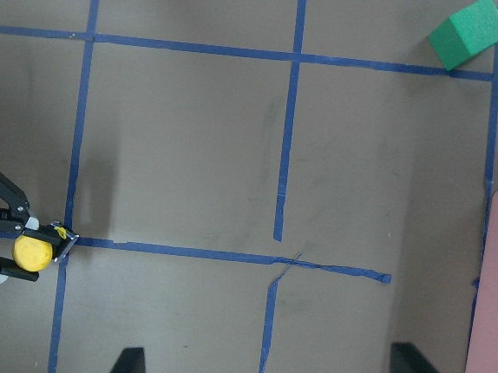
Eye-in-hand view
how much further forward from the fingertips to the yellow cap at pixel [31, 253]
(Unit: cm) -> 22.3 cm
how far left or right do the fingers have to go to be in line with the yellow cap at pixel [31, 253]
(Unit: cm) -> 20.6 cm left
